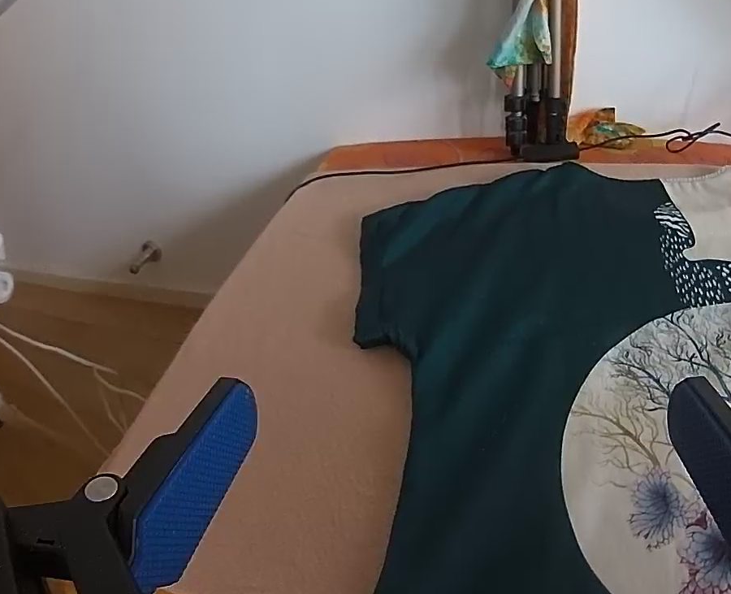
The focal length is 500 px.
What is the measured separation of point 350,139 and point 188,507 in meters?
0.64

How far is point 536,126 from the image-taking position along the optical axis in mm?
545

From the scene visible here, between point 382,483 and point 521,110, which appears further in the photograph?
point 521,110

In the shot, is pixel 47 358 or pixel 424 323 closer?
pixel 424 323

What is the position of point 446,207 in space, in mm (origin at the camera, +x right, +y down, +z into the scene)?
(77, -86, 468)

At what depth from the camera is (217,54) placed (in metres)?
0.63

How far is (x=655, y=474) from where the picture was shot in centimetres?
22.3

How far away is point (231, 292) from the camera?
1.432 feet

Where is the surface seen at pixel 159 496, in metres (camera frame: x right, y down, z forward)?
(-0.036, 0.034, 0.075)

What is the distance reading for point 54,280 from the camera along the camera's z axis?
1074 mm

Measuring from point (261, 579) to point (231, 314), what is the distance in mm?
230

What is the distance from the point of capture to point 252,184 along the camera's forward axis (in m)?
0.76

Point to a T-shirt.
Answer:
(521, 348)

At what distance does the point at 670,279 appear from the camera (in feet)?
1.11

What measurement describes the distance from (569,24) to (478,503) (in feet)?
1.63

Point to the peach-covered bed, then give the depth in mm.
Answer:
(278, 348), 369 mm

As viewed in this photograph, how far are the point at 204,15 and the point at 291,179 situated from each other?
28.1 centimetres

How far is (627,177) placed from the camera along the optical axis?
48.6 centimetres

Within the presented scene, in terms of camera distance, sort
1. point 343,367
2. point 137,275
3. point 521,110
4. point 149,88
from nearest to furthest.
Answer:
point 343,367
point 521,110
point 149,88
point 137,275
